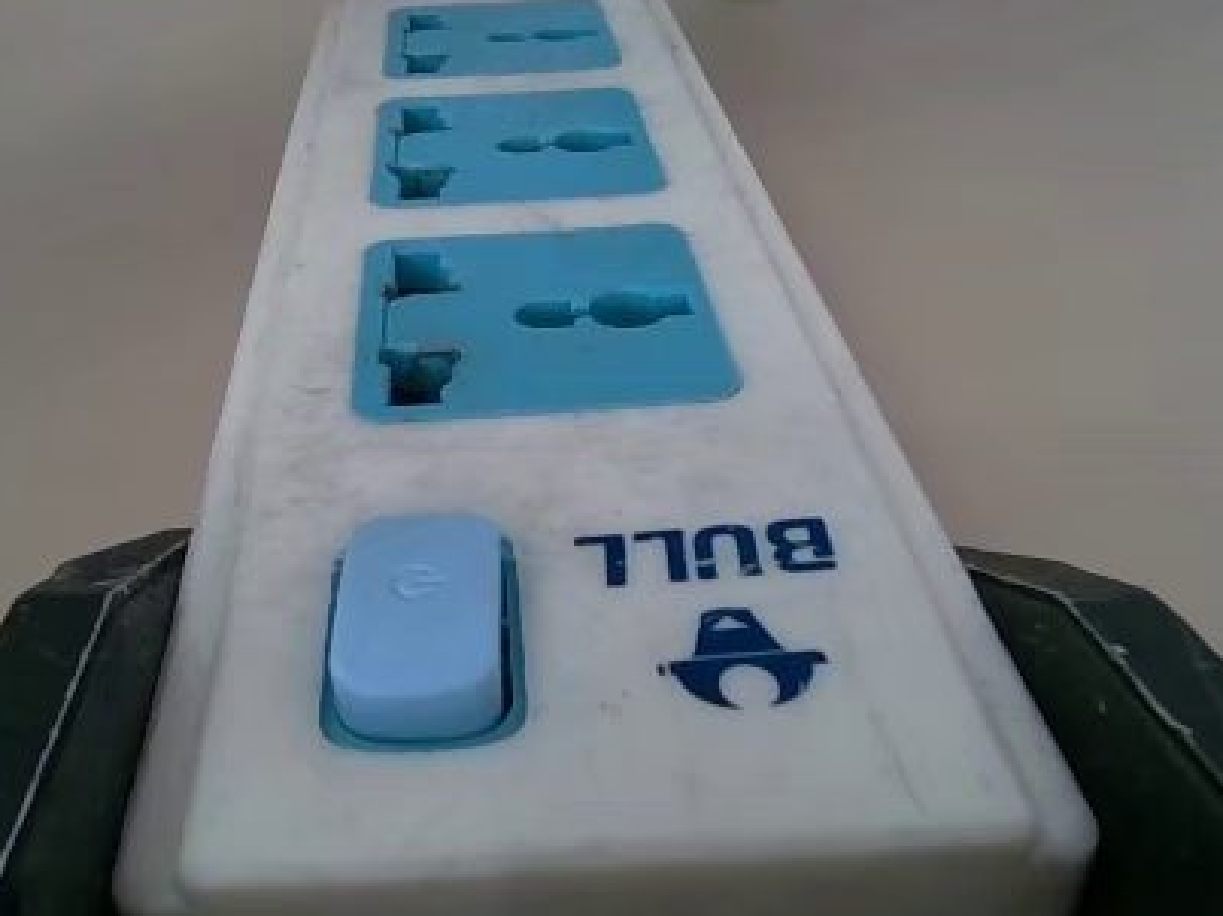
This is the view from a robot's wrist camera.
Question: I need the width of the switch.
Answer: 1.0 cm

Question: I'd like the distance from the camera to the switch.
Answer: 6.9 cm

